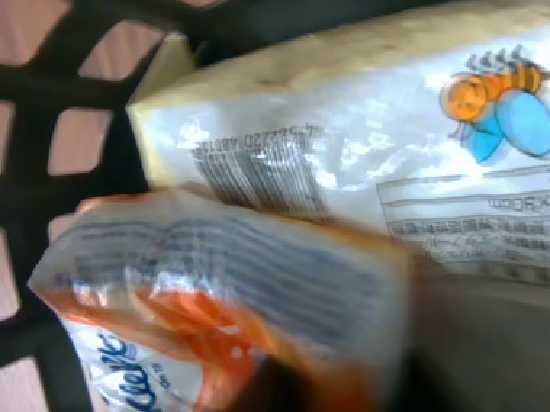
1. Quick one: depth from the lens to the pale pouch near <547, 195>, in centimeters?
6.3 cm
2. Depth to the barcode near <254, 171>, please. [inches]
3.4 in
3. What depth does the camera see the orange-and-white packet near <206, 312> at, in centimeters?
8.6 cm
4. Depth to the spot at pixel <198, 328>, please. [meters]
0.090 m
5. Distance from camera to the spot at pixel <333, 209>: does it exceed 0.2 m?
no
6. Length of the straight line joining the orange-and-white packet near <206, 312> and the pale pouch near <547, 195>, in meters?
0.060 m
